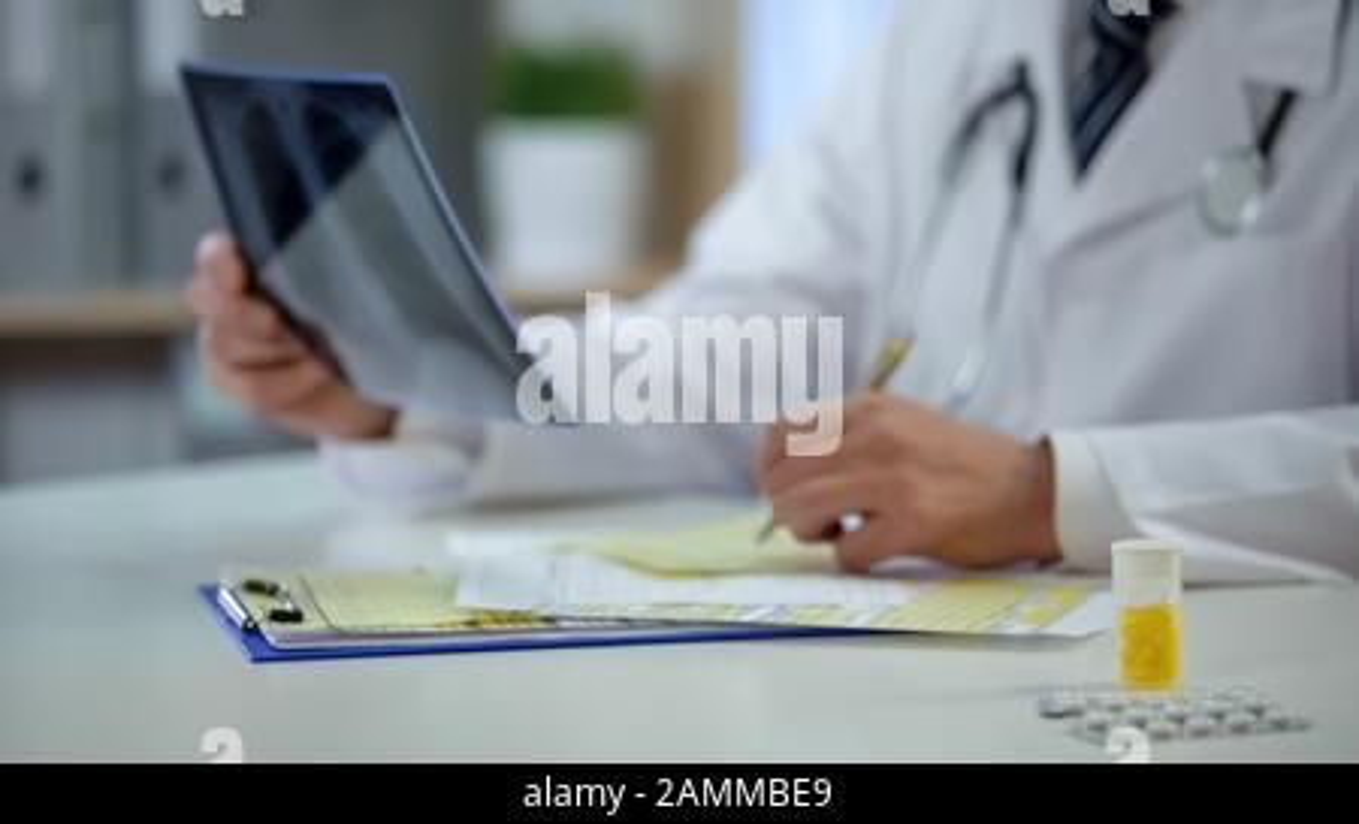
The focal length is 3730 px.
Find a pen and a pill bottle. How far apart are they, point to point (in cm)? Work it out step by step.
Pen: pixel (874, 384), depth ~ 200.9 cm
Pill bottle: pixel (1149, 614), depth ~ 159.4 cm
Gap across the image ~ 13.9 cm
Depth gap = 200.9 - 159.4 = 41.5 cm
Total distance = sqrt(gap across the image**2 + depth gap**2) = sqrt(13.9**2 + 41.5**2) = 43.8 cm
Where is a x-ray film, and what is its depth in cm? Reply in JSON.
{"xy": [357, 236], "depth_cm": 185.6}
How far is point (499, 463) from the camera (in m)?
2.200
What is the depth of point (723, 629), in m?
1.693
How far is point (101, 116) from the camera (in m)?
2.900
